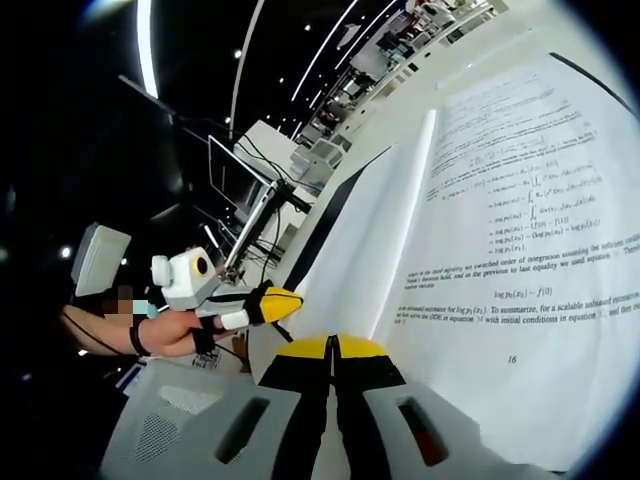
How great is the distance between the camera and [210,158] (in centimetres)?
56.7

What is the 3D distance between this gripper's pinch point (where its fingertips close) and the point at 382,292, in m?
0.04

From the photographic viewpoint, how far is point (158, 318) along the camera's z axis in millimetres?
207

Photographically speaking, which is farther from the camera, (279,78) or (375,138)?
(279,78)

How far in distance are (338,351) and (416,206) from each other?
4.38 inches

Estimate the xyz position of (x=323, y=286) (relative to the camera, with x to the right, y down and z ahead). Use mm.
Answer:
(-5, 44, 218)

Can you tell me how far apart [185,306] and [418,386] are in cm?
25.2

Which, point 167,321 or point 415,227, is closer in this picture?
point 415,227

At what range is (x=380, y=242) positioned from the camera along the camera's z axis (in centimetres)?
16.4

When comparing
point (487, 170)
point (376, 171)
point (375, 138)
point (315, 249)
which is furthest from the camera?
point (375, 138)

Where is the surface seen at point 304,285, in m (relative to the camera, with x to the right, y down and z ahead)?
(-0.031, 0.053, 0.271)

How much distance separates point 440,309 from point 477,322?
2.1 cm

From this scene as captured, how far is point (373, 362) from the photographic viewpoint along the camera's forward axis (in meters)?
0.08

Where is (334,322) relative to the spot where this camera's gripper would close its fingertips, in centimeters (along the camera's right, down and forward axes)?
(0.1, -0.2, 3.0)

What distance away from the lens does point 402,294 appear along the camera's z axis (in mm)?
108

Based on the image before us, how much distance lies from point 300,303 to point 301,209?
549 mm

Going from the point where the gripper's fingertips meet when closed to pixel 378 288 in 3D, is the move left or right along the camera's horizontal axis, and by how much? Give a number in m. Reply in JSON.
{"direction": "right", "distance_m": 0.028}

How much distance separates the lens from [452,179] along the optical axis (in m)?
0.12

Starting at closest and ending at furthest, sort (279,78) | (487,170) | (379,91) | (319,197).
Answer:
1. (487,170)
2. (319,197)
3. (379,91)
4. (279,78)

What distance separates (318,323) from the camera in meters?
0.18

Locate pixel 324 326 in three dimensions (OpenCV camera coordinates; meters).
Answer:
(-0.003, 0.068, 0.166)

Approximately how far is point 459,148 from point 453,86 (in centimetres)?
23.1

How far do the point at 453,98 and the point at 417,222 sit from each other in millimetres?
183

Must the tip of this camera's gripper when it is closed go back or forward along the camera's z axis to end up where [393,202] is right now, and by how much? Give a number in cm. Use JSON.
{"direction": "forward", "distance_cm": 5.6}

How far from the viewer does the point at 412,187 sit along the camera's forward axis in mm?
164

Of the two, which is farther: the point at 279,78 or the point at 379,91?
the point at 279,78

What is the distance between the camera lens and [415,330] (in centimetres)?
8.6
